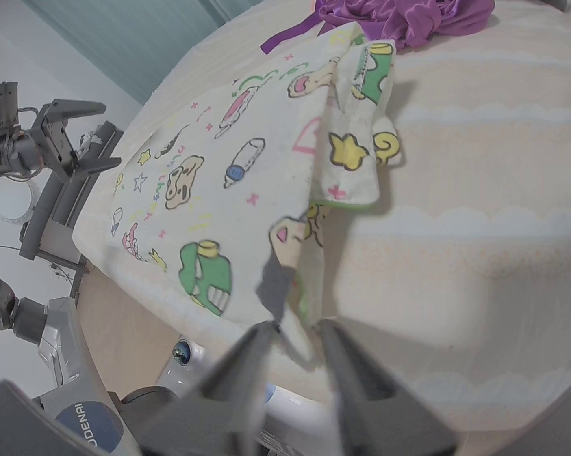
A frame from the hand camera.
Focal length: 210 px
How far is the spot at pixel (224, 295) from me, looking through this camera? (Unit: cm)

10.2

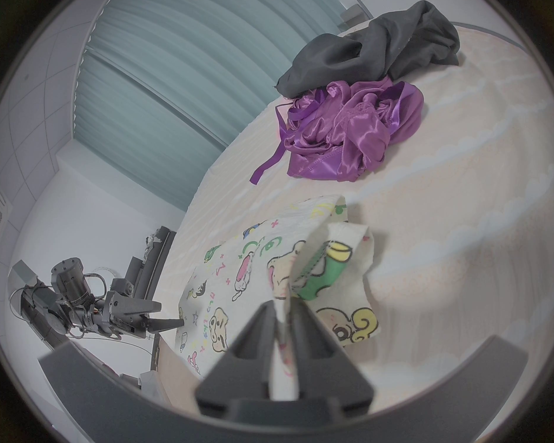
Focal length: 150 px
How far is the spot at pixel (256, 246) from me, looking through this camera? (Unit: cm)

13.7

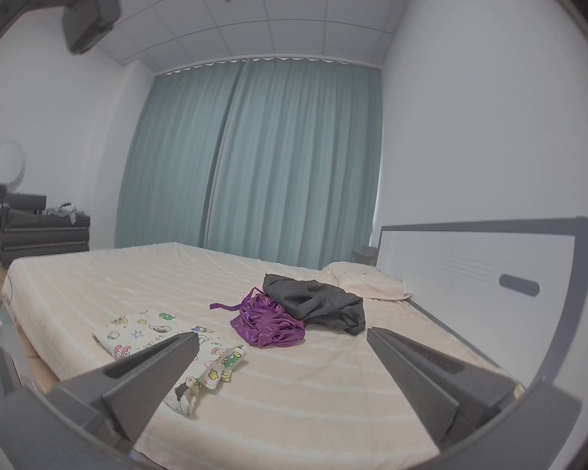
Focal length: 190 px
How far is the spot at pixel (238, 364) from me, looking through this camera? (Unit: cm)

35.0

